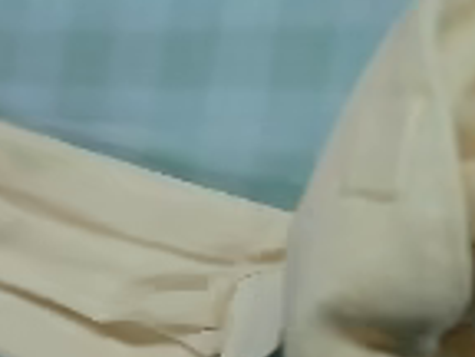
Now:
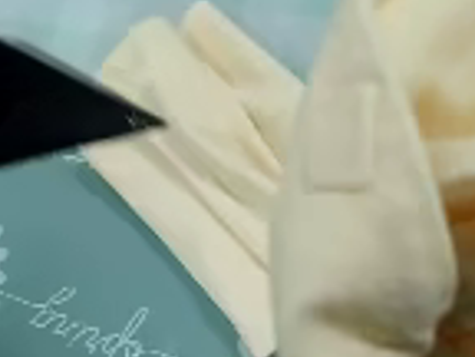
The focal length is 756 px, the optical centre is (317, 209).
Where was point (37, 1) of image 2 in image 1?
out of view
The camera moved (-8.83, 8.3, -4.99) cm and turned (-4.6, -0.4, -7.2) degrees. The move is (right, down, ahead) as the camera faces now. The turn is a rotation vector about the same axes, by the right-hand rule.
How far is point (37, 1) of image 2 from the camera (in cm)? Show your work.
Same point in image 1: out of view, so can't triangulate
Depth by eye ≈ 60.1 cm
